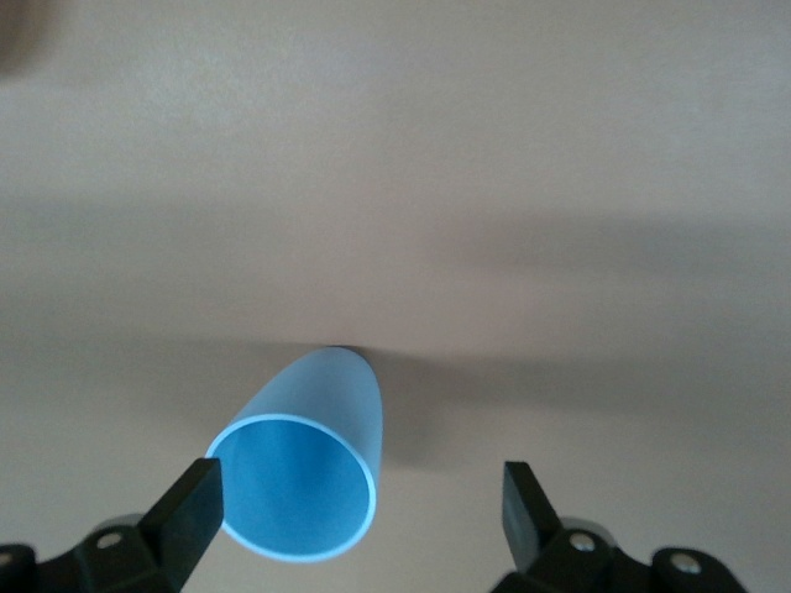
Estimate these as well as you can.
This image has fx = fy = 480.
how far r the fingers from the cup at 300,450 12.3 cm
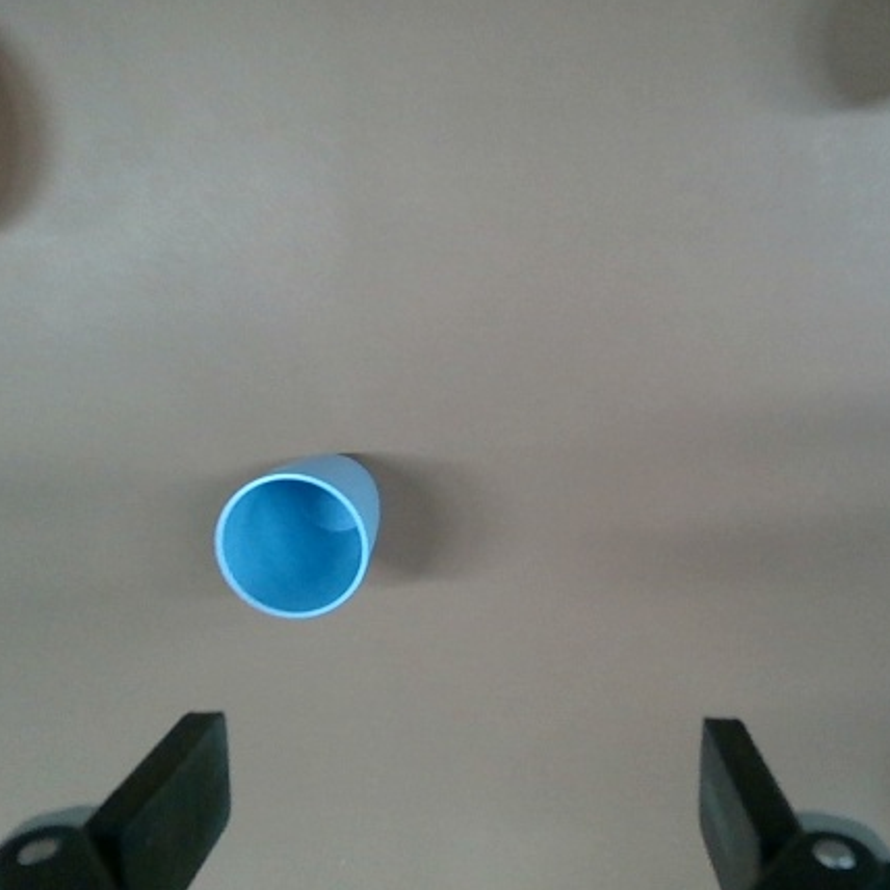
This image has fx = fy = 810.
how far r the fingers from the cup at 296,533 35.1 cm
